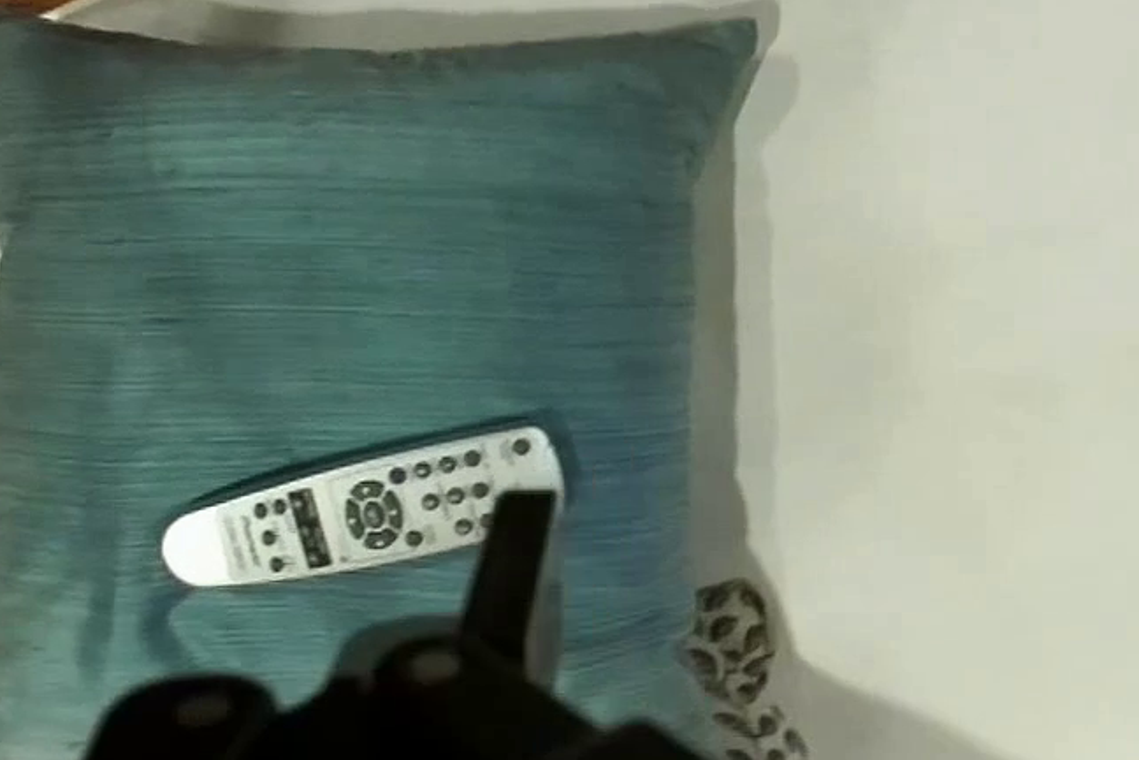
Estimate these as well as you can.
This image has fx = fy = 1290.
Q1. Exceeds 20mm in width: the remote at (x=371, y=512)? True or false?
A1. true

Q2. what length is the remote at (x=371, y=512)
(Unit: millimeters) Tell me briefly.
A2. Approximately 168mm.

